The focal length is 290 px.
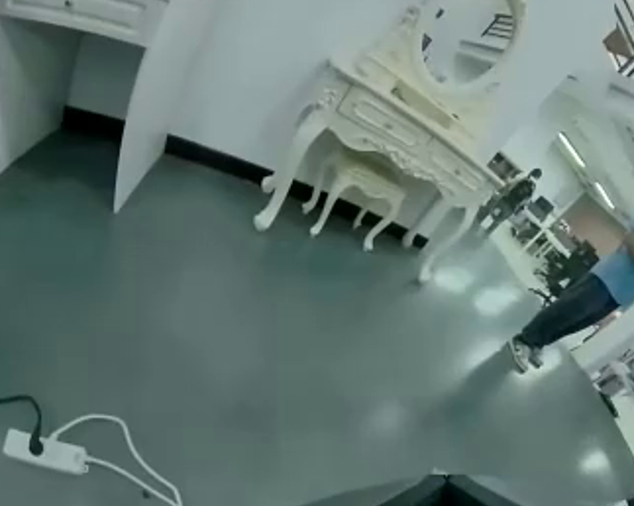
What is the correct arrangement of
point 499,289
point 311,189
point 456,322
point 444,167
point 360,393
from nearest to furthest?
point 360,393
point 444,167
point 456,322
point 311,189
point 499,289

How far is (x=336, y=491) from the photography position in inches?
25.97

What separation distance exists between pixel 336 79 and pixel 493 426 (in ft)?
5.19

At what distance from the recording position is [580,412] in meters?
1.33

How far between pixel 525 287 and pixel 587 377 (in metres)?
1.30

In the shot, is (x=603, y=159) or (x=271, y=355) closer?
(x=271, y=355)

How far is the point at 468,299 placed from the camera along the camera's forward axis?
1.86 metres

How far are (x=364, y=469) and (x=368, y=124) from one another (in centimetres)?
123.6

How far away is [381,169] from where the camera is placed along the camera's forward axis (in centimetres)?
153.1

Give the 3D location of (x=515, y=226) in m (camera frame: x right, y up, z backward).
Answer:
(4.557, 0.868, -6.121)

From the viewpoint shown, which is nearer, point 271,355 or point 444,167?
point 271,355

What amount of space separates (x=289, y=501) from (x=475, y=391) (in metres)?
1.00

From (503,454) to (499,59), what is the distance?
2013 millimetres

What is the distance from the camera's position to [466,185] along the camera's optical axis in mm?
1354

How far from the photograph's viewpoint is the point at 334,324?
1.18 m

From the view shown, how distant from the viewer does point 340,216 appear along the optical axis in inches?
75.78

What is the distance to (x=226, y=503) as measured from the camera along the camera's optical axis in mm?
575

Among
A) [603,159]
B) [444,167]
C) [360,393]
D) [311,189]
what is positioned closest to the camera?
[360,393]

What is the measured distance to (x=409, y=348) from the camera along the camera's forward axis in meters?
1.23

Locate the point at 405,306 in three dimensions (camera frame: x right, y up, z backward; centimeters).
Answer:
(43.8, -26.8, -146.6)

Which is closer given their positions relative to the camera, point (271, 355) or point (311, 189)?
point (271, 355)

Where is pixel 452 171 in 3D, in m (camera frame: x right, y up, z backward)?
(0.599, 0.410, -1.320)

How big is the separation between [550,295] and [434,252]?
3.35 metres
